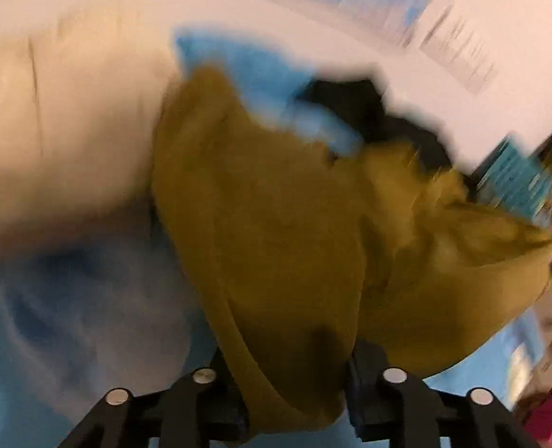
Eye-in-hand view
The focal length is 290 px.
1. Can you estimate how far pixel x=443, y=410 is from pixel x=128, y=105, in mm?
approximately 219 mm
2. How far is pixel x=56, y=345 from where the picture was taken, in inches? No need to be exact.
approximately 5 in
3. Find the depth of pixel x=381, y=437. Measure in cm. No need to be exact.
approximately 6 cm
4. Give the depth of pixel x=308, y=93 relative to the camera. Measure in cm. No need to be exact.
approximately 40 cm
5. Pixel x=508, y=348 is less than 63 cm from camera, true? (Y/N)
Y
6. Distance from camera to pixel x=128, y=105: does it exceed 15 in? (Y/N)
N
